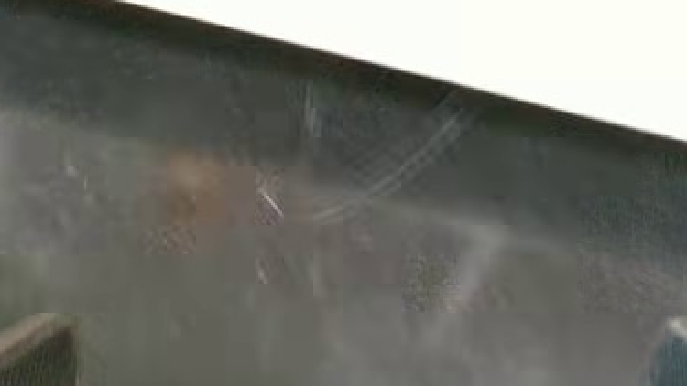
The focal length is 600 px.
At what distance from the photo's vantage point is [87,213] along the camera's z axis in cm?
37.0

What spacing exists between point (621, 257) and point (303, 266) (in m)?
0.21

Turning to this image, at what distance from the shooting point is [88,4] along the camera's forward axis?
0.47 metres

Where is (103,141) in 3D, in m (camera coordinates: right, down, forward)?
(-0.164, -0.035, 0.401)

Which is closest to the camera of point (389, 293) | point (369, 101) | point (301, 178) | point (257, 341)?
point (257, 341)

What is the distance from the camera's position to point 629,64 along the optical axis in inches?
13.90

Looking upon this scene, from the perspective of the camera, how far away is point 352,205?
1.305ft

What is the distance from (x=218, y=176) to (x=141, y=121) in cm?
7.2

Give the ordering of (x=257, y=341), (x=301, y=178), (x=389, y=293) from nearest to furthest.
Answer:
1. (x=257, y=341)
2. (x=389, y=293)
3. (x=301, y=178)

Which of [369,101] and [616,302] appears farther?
[369,101]

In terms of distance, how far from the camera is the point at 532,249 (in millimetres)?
396

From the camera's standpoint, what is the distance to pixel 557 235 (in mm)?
405

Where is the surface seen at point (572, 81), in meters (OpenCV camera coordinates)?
(0.137, -0.067, 0.357)

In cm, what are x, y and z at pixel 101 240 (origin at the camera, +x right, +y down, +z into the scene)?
(-14.8, 2.9, 36.0)

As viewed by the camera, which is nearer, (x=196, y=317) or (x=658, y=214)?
(x=196, y=317)

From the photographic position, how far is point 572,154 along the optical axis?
0.45 metres

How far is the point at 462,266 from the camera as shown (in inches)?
15.04

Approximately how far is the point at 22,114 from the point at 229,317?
212 millimetres

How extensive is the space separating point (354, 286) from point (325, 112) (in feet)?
0.46

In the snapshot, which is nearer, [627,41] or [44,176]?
[627,41]

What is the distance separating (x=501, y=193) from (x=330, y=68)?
0.16 metres

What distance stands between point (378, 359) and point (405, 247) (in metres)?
0.08

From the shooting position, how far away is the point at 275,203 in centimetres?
39.1
